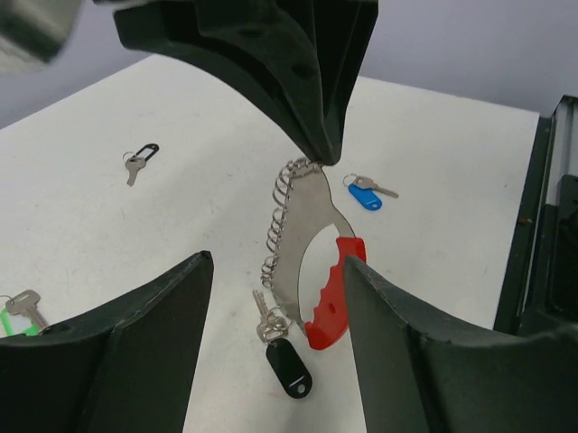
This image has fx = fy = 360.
Relative to the point where the closed fingertips meet, find the position of the red curved plastic tag along the camera axes x forward, y right, z down. Give the answer in cm.

8.8, 3.4, 5.2

